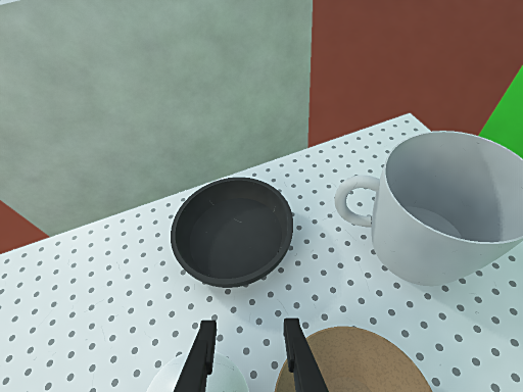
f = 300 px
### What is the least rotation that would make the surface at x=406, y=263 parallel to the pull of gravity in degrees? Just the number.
7

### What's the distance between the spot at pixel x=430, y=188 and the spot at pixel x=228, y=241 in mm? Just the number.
195

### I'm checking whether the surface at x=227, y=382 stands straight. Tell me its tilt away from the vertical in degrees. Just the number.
40

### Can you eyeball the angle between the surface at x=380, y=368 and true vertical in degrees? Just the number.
49

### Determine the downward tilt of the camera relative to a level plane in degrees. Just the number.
52

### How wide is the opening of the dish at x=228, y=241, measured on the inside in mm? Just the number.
104

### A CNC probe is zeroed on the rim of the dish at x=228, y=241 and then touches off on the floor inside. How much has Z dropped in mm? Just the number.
21

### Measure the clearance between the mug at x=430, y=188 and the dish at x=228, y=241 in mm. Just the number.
39

